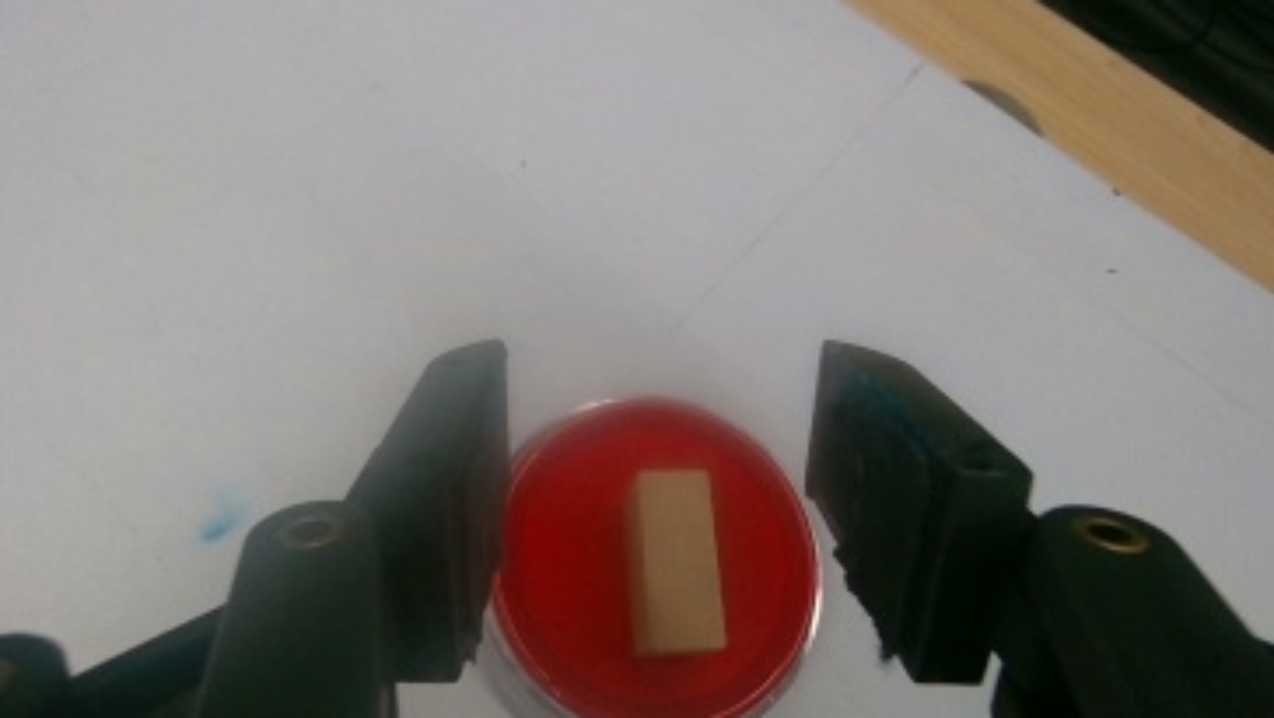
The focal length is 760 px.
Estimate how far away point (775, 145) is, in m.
0.248
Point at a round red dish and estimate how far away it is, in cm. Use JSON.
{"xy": [642, 695], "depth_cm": 15.9}
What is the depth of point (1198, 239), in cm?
28.2
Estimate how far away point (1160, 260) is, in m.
0.251
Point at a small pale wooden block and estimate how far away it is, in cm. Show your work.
Location: (670, 516)
Endpoints: (664, 469), (681, 654)
Size in pixels = sqrt((681 - 664)**2 + (654 - 469)**2) = 186 px
Real size ~ 3.6 cm
Depth = focal length * real size / size in pixels = 760 * 3.6 / 186 = 14.7 cm
